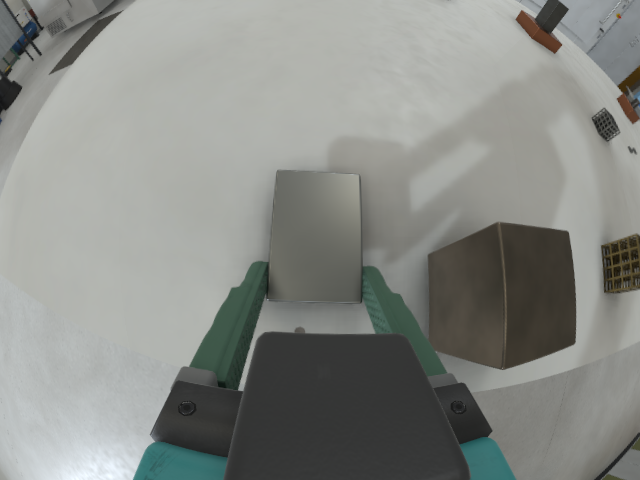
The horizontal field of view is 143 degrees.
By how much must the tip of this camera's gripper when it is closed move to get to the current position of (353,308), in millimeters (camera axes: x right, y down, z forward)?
(27, 25, 9)

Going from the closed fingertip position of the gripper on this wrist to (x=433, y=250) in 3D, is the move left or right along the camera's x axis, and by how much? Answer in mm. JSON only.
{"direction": "right", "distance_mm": 94}

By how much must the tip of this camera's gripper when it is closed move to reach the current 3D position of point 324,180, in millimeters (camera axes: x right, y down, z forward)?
(6, -64, 5)

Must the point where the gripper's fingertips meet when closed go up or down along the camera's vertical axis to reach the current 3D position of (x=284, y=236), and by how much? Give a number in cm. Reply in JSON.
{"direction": "up", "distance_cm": 2.6}

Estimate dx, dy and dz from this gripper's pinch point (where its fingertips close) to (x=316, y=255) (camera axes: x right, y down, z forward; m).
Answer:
(0.001, -0.014, -0.008)

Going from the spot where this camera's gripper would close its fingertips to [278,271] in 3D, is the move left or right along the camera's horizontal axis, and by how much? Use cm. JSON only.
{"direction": "left", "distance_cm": 2.2}

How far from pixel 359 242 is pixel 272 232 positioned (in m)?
0.056

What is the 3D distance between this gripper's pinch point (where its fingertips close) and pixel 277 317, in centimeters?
4.1

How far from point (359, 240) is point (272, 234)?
56 millimetres

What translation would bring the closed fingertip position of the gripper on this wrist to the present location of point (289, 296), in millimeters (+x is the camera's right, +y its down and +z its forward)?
(-15, 11, -15)

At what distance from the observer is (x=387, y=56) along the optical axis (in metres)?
0.248

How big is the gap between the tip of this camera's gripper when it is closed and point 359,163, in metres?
0.102

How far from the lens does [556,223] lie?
21.0 centimetres

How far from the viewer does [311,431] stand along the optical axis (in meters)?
0.027

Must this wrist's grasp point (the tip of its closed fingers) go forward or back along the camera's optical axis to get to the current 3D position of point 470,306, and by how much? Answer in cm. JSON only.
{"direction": "back", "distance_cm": 4.1}

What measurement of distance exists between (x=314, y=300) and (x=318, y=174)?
85 millimetres

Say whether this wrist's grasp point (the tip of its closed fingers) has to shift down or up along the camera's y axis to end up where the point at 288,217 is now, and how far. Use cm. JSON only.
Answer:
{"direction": "up", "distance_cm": 3.8}

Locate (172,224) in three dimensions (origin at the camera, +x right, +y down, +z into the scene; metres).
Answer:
(-0.118, -0.012, 0.182)

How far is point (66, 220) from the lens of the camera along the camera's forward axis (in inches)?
6.86

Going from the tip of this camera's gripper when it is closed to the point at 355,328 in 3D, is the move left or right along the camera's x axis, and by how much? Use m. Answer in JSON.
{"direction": "right", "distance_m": 0.028}
